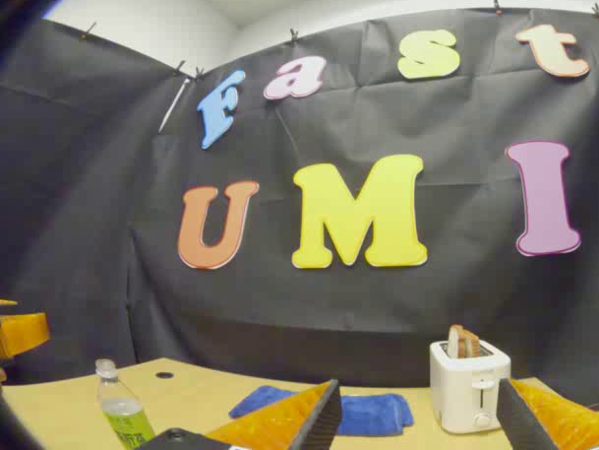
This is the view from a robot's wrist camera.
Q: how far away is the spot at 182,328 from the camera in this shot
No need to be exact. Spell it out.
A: ninety-five centimetres
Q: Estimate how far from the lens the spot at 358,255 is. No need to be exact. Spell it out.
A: seventy-five centimetres
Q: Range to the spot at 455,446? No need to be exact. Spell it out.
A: thirty-five centimetres
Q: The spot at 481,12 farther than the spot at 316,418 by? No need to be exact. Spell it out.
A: sixty-five centimetres
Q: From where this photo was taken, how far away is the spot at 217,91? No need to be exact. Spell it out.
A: one hundred twenty-one centimetres
